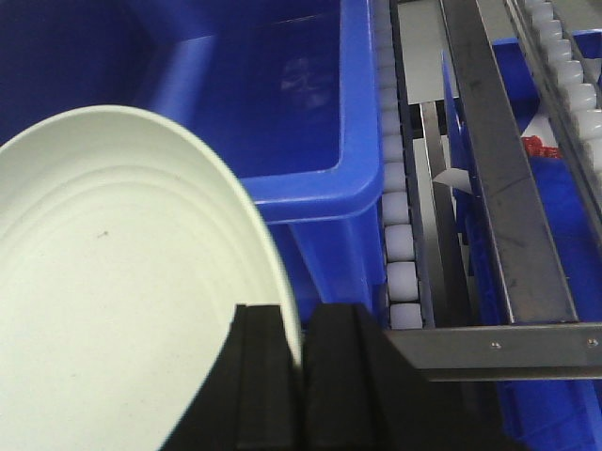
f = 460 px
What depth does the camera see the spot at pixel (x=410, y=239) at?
Roughly 39.0 centimetres.
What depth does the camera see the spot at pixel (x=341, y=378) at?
Roughly 9.0 centimetres.
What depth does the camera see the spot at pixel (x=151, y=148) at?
Roughly 16.0 centimetres.
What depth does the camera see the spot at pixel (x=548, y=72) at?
Roughly 48.1 centimetres.
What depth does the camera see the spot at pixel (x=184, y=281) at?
Roughly 16.0 centimetres.
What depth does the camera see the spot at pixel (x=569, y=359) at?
Roughly 30.3 centimetres.
